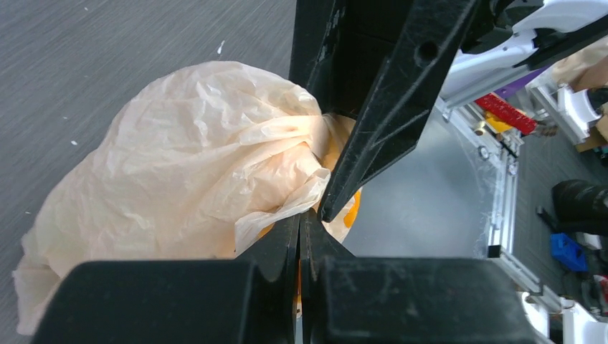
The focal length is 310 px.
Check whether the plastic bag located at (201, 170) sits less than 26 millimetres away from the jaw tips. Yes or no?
no

